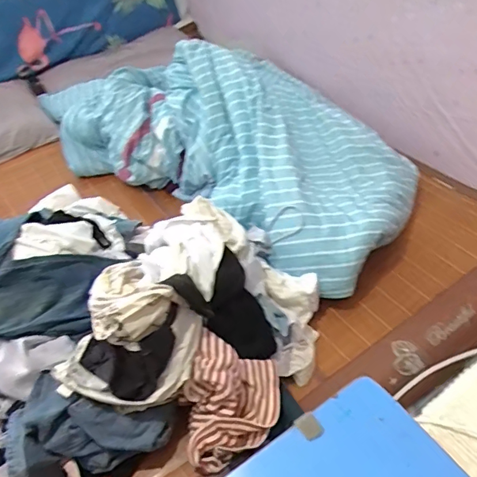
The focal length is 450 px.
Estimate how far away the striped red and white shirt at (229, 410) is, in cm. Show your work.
Edges: (205, 328), (205, 475)
Real size: about 28.3 cm
Apparent size = 475 - 328 = 147 px
Depth = focal length * real size / apparent size = 450 * 28.3 / 147 = 86.6 cm
